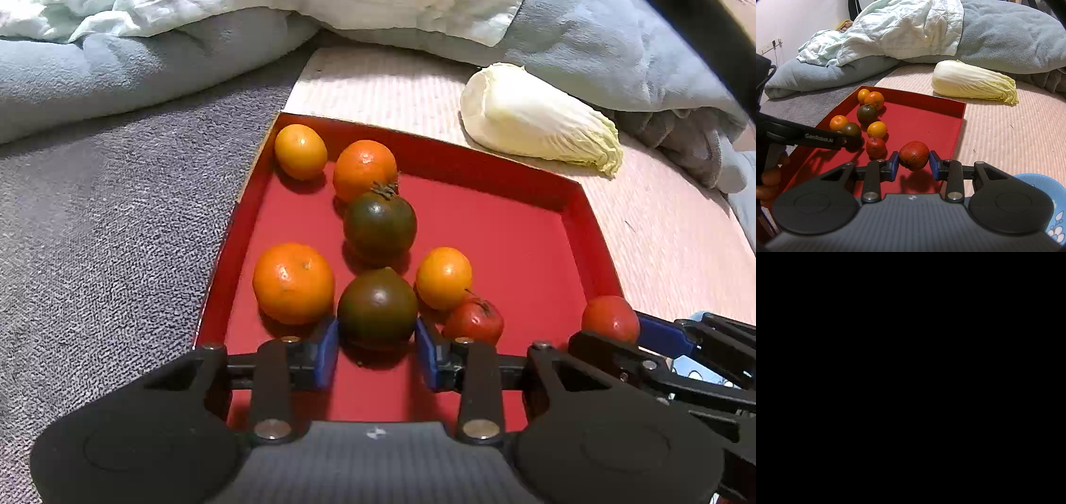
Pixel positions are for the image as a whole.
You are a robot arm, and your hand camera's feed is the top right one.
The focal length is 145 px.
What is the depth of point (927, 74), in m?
0.398
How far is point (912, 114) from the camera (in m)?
0.278
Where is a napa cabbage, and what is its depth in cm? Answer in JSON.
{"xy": [973, 82], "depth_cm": 26.8}
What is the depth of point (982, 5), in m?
0.310
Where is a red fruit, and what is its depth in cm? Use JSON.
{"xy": [914, 155], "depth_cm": 13.0}
